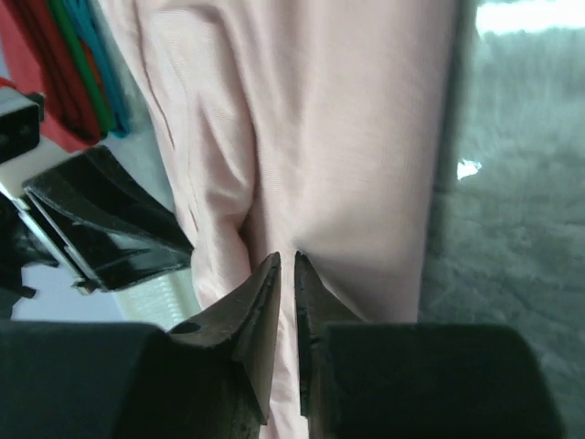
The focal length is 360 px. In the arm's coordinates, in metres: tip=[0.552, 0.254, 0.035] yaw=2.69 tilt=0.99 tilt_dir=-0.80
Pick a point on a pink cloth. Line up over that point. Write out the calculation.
Pink cloth: at (295, 109)
Spot straight below the gripper: (292, 259)
Error right in the image ≈ 0.000 m
Error up in the image ≈ 0.062 m
Image right, in the arm's axes = (cos(yaw), sin(yaw)) = (cos(2.69), sin(2.69)) = (-0.900, 0.436)
Image up, in the arm's axes = (-sin(yaw), cos(yaw)) = (-0.436, -0.900)
Move = error right * image right + error up * image up = 0.000 * (-0.900, 0.436) + 0.062 * (-0.436, -0.900) = (-0.027, -0.056) m
Target = tip + move = (0.552, 0.254) + (-0.027, -0.056) = (0.525, 0.198) m
Distance to move = sqrt((-0.027)^2 + (-0.056)^2) = 0.062 m
Lined up before the move (within 0.02 m)? 0.062 >= 0.02, so no
